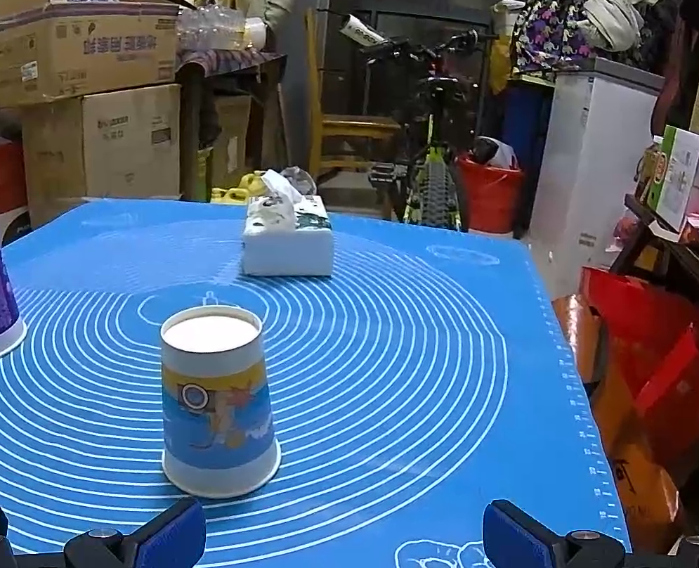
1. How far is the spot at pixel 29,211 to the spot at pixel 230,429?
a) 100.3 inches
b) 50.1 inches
b) 50.1 inches
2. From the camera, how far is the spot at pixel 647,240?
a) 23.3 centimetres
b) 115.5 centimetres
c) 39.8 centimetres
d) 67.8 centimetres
b) 115.5 centimetres
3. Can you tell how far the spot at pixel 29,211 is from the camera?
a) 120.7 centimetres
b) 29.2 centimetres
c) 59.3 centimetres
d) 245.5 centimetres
a) 120.7 centimetres
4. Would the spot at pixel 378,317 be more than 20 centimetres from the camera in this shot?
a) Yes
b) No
a) Yes
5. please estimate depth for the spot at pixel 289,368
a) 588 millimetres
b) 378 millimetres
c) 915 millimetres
b) 378 millimetres
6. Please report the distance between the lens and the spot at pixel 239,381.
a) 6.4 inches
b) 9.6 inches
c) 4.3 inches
b) 9.6 inches
